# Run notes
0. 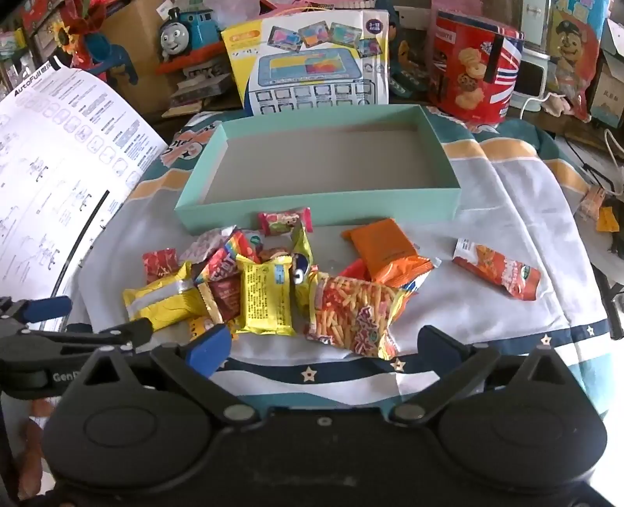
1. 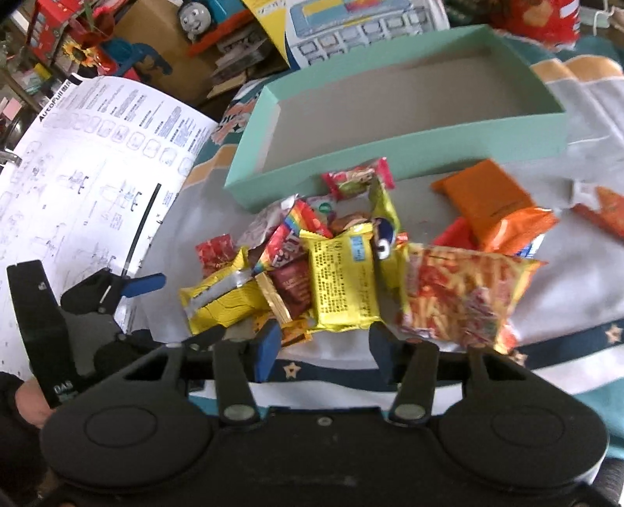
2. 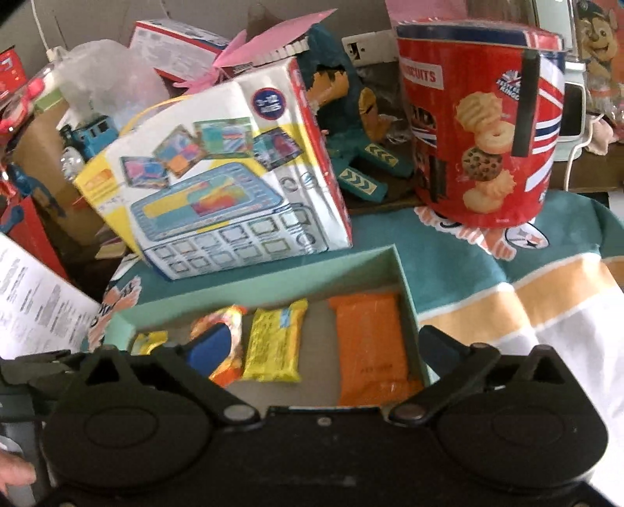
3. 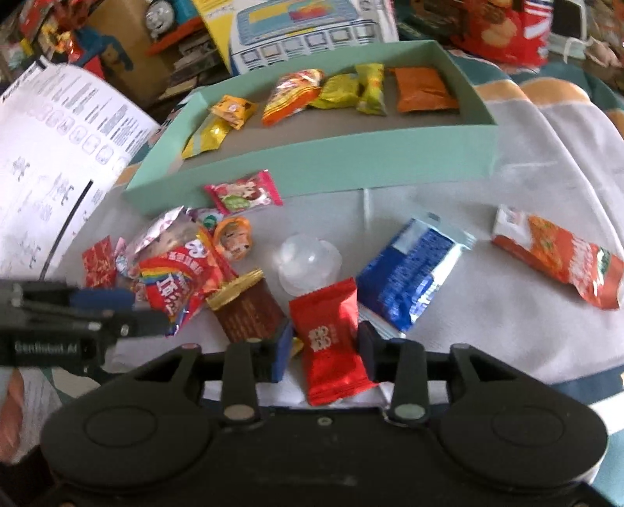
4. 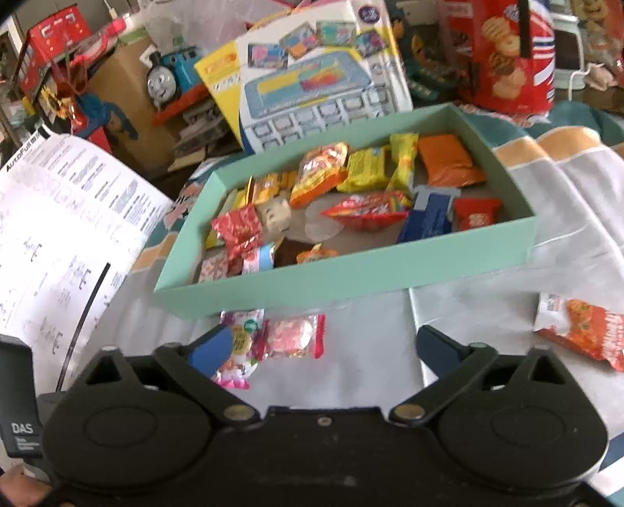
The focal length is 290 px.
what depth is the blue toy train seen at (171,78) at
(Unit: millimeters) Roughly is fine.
The distance between the lens and the blue toy train seen at (171,78) is 522 mm.
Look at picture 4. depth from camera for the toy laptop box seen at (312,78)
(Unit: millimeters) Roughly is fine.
Seen from the camera, the toy laptop box seen at (312,78) lies at a depth of 387 mm.
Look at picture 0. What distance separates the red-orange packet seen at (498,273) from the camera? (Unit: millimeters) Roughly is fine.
The depth at the red-orange packet seen at (498,273) is 303 mm.
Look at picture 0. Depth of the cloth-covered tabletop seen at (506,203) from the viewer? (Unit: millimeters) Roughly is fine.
Looking through the camera, the cloth-covered tabletop seen at (506,203) is about 377 mm away.
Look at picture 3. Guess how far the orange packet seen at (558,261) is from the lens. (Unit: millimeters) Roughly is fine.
The orange packet seen at (558,261) lies at roughly 157 mm from the camera.
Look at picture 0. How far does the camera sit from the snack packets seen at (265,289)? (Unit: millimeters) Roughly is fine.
Along the camera's viewing axis, the snack packets seen at (265,289) are 303 mm out.
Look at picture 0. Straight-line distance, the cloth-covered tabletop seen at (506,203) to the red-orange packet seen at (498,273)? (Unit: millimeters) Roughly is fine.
The Euclidean distance from the cloth-covered tabletop seen at (506,203) to the red-orange packet seen at (498,273) measures 146 mm.
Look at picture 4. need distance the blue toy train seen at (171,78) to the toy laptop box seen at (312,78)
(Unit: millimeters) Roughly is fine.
A string stretched from the blue toy train seen at (171,78) to the toy laptop box seen at (312,78) would measure 399 mm.
